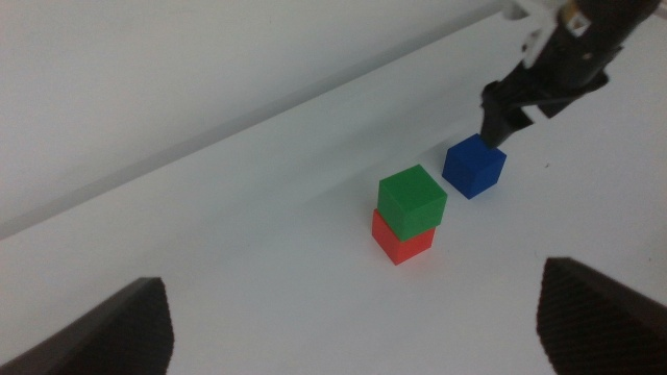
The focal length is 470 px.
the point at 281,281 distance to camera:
20 in
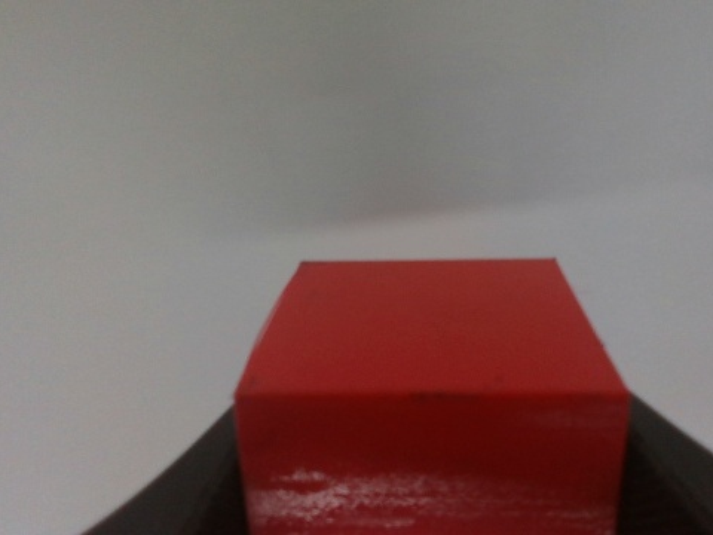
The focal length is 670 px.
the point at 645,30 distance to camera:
6 in
